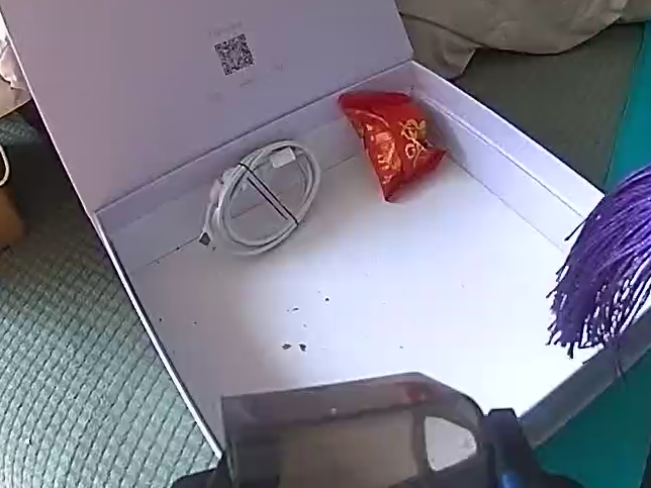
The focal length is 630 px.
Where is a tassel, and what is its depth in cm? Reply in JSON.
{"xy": [616, 255], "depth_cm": 17.4}
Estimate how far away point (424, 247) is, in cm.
43.3
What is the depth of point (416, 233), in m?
0.440
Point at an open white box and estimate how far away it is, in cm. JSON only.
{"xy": [489, 310], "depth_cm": 39.7}
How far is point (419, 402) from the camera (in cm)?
11.2
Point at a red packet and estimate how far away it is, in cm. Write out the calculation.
Pixel: (395, 143)
Opposite edges: (375, 91), (417, 181)
Span in the image = √((417 - 375)² + (181 - 91)²) = 99 px
True span ≈ 7.5 cm
Distance = focal length · true span / span in the image = 630 · 7.5 / 99 = 47.7 cm
